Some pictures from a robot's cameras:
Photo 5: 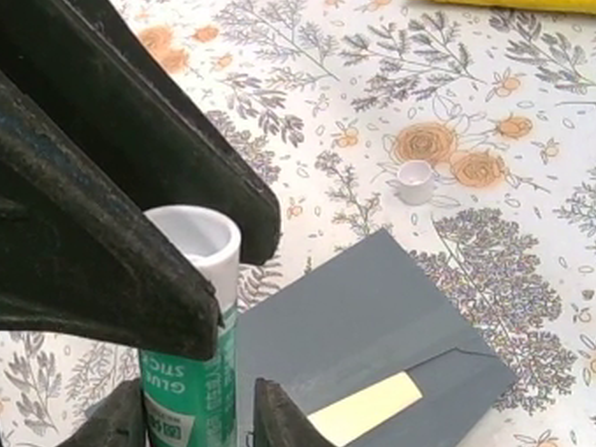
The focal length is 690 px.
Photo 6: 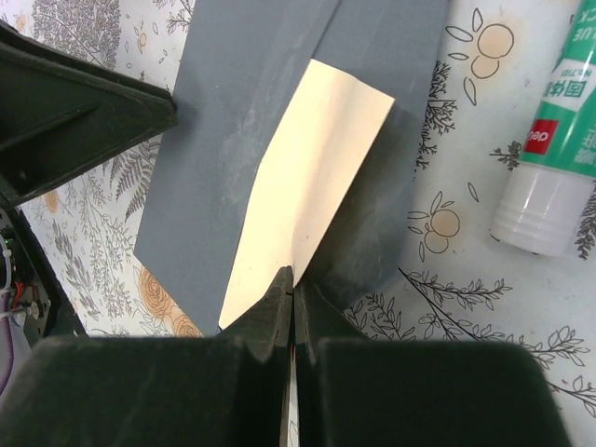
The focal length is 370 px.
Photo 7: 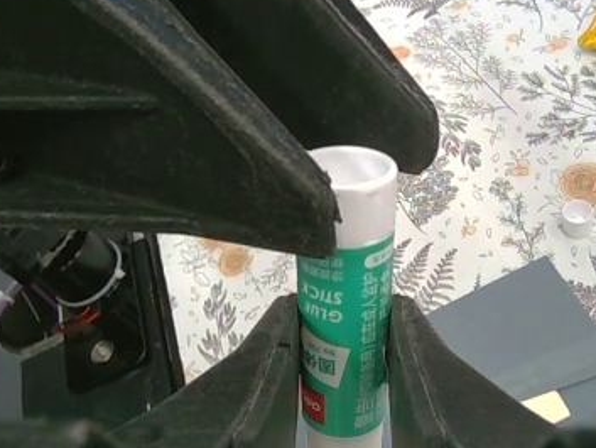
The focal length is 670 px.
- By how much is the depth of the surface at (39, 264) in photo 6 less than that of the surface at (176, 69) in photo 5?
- 22.1 centimeters
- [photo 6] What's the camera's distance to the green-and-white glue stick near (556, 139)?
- 9.2 centimeters
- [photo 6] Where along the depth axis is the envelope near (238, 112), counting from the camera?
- 18.2 centimeters
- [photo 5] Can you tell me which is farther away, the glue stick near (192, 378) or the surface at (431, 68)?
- The surface at (431, 68)
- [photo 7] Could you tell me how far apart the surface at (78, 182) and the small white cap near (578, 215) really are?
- 40.1 centimeters
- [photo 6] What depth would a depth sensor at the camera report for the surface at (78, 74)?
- 15.9 centimeters
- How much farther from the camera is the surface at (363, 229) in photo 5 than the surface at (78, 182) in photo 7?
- 31.6 centimeters
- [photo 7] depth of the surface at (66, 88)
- 11.6 centimeters
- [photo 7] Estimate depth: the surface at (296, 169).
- 10.4 centimeters
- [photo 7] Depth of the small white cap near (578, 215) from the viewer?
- 45.2 centimeters
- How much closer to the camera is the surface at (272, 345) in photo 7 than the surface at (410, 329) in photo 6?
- 2.8 centimeters
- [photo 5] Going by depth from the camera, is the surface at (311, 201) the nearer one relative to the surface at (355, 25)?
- Yes
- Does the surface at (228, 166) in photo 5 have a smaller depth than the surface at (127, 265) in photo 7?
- Yes
